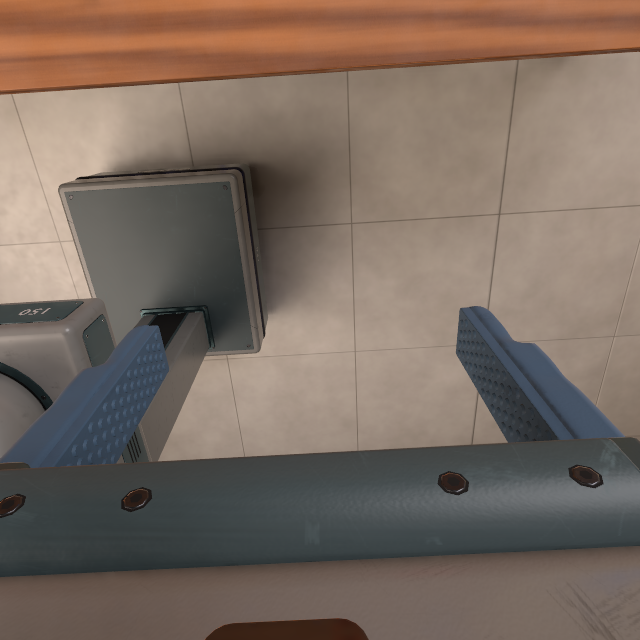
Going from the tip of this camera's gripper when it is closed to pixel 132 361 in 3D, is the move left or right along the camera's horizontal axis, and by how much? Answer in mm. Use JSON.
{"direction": "left", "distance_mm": 56}

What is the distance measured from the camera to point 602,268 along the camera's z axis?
138.7cm

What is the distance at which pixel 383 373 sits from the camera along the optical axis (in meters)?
1.549

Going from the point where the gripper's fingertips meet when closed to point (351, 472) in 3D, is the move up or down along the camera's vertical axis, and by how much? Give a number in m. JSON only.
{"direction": "down", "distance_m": 0.018}

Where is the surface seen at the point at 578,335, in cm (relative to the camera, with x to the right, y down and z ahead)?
(89.5, 5.4, 149.2)

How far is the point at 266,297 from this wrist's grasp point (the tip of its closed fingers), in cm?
126.7

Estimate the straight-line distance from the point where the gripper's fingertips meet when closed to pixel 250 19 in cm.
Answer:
46.4

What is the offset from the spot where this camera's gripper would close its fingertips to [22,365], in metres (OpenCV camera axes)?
(-0.329, 0.044, 0.318)

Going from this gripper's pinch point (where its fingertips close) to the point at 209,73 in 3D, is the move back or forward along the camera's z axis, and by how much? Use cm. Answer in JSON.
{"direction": "forward", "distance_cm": 33.2}

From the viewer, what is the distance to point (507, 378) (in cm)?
11.9

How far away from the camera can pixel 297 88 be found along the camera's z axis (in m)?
1.155

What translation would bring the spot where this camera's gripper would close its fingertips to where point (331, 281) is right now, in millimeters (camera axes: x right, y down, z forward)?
(41, -132, 1231)

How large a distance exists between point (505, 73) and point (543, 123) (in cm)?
17.7

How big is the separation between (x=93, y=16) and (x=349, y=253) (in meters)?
0.955

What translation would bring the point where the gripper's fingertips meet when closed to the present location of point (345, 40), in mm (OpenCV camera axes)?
(32, -321, 320)

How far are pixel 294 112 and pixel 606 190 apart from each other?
945mm

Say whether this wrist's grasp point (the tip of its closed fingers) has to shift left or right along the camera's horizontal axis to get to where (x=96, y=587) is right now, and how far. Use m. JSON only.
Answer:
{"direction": "left", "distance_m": 0.025}

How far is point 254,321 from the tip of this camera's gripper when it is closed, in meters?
1.029

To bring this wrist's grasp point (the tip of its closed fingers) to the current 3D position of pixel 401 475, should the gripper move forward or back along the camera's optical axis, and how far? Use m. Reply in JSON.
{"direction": "back", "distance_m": 0.094}

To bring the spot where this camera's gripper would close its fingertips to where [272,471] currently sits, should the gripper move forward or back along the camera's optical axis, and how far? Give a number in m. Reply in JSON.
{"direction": "back", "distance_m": 0.091}
